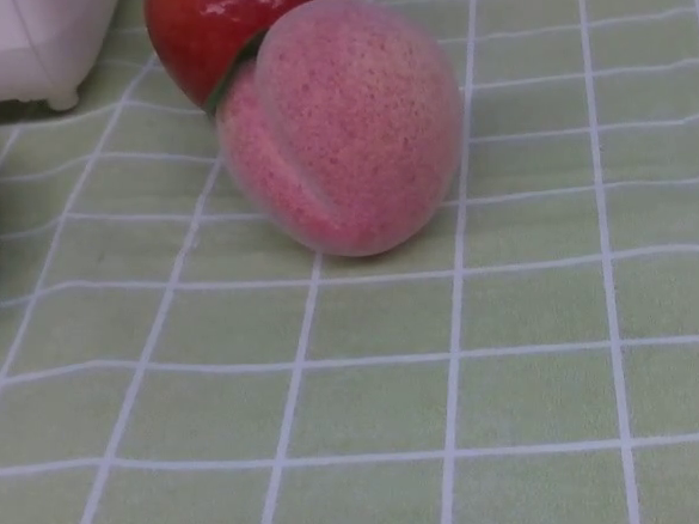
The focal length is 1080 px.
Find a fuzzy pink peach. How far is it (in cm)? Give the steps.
Pixel: (339, 119)
Endpoints: (281, 226), (415, 25)
Span in pixels = √((415 − 281)² + (226 − 25)²) = 242 px
True span ≈ 7.6 cm
Distance = focal length × true span / span in pixels = 1080 × 7.6 / 242 = 33.9 cm
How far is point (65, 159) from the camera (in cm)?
43.4
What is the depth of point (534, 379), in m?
0.319
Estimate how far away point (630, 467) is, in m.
0.291
